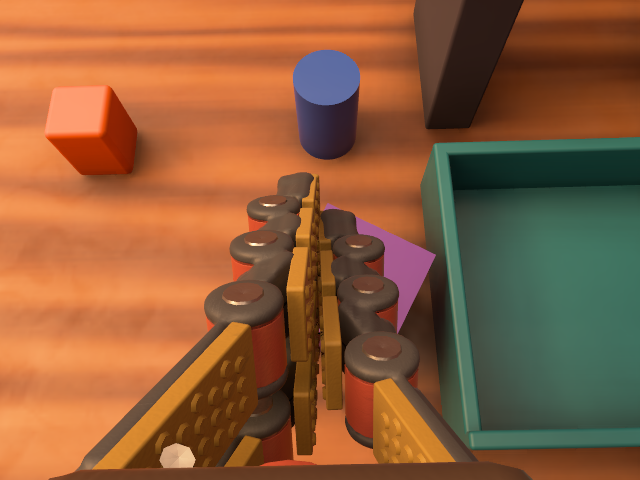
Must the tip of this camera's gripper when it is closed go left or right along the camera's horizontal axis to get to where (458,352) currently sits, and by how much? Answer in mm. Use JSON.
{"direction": "right", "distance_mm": 65}

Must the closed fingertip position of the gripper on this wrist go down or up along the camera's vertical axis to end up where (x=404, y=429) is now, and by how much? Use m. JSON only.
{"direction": "down", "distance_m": 0.026}

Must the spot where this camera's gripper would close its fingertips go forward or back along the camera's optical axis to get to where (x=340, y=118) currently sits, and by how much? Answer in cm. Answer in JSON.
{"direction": "forward", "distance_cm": 14.0}

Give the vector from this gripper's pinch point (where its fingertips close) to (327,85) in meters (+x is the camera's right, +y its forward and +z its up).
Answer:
(0.005, 0.130, 0.091)

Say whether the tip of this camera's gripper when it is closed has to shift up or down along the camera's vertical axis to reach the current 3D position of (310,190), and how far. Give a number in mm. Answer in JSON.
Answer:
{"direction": "up", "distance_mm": 20}

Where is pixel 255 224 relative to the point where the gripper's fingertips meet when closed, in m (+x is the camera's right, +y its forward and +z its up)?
(-0.017, -0.024, 0.009)

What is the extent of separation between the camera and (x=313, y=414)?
11.9 cm

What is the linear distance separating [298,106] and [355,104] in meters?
0.033

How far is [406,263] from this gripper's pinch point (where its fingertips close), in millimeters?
101

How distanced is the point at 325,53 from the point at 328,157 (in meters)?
0.067

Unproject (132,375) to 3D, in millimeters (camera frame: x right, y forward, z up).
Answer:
(-106, 303, -77)

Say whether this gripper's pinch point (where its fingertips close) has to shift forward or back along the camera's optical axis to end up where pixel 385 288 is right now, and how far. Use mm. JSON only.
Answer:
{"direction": "back", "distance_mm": 41}

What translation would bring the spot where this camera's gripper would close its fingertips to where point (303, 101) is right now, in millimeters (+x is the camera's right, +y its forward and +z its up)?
(-9, 130, 83)

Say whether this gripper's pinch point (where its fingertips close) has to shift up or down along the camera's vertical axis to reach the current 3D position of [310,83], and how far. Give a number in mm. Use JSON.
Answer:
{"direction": "up", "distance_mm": 93}

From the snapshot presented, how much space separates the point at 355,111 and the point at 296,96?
0.037 metres

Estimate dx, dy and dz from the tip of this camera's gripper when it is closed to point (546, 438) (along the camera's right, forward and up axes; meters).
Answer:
(0.097, 0.060, -0.080)

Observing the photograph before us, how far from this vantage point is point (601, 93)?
1.192 ft

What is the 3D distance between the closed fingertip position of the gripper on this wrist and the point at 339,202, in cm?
17.3

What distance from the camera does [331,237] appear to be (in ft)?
0.517

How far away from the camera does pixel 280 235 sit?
0.126 metres
